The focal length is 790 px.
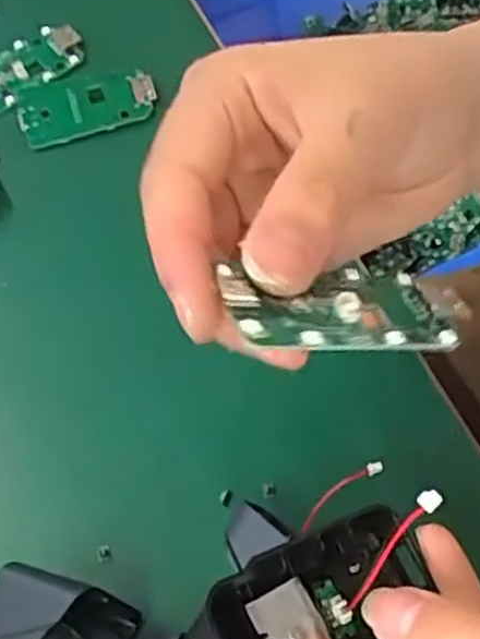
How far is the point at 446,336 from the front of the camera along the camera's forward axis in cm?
18.8

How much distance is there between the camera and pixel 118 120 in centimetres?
39.4

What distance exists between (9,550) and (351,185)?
19.8cm

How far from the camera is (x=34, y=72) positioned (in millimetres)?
412

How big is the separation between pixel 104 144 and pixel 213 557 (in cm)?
20.6

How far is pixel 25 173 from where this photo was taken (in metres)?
0.388

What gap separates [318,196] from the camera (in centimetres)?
18.7

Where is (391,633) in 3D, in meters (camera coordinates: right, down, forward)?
(0.038, 0.079, 0.189)

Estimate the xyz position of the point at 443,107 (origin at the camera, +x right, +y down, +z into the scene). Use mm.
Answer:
(56, -57, 218)

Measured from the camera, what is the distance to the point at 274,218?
185 mm

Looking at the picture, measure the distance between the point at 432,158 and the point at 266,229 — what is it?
6.4cm

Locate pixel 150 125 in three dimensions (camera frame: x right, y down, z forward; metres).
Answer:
(-0.042, -0.091, 0.396)

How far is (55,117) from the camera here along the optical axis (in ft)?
1.296

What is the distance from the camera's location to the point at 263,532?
0.836 ft

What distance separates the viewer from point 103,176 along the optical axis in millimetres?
390
